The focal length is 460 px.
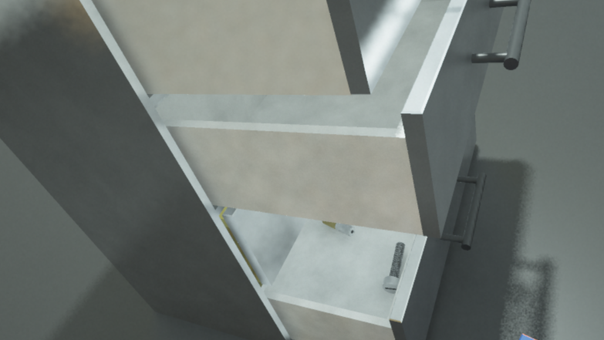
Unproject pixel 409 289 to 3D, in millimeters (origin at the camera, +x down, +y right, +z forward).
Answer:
(113, 102, 438)

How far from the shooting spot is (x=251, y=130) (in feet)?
1.04

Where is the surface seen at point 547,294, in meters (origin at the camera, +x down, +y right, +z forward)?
(0.140, 0.276, 0.514)

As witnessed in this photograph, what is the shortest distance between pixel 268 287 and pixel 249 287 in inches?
6.13

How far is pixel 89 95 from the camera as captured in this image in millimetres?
346

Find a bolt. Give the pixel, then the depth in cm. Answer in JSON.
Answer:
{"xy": [395, 270], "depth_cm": 56.4}

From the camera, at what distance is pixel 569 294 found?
0.51m

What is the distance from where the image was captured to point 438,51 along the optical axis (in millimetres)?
287

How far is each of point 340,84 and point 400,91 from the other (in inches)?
8.36

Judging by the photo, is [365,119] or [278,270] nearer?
[365,119]

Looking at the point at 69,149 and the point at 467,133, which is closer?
the point at 467,133

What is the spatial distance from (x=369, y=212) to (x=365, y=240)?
31.5 cm

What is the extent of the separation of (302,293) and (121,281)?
12.08 inches

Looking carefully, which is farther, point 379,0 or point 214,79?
point 214,79

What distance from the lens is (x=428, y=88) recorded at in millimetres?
260

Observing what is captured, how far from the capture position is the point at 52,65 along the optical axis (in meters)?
0.34

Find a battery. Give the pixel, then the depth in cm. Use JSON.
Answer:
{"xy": [341, 227], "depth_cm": 64.6}

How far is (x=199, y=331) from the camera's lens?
615 millimetres

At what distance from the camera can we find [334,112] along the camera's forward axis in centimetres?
46.0
